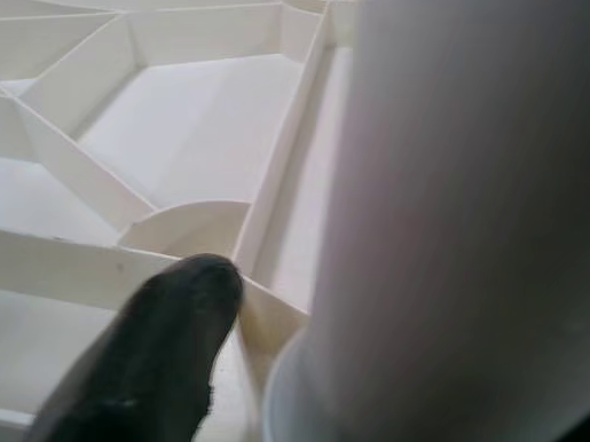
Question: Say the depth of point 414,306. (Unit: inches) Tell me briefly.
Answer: 2.6 inches, roughly.

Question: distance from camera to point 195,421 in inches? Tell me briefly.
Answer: Around 2.7 inches.

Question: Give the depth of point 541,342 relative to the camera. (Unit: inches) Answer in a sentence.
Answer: I'd say 2.5 inches.

